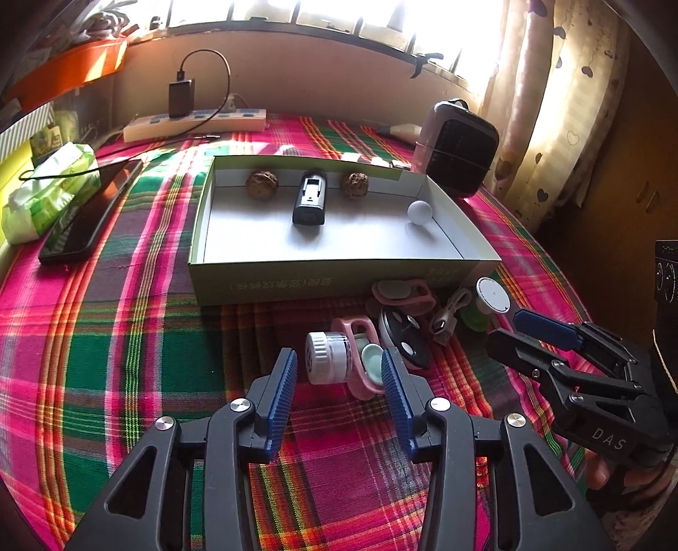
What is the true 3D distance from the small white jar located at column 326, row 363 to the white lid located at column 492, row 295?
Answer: 136 millimetres
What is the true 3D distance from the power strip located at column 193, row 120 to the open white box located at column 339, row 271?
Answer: 373 millimetres
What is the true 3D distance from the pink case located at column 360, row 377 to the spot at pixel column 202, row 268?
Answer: 96 millimetres
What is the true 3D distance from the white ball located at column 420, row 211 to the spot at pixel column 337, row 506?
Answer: 254 millimetres
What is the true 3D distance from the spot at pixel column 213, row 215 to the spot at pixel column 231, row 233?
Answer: 29 millimetres
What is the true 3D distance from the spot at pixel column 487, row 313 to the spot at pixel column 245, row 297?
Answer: 170 millimetres
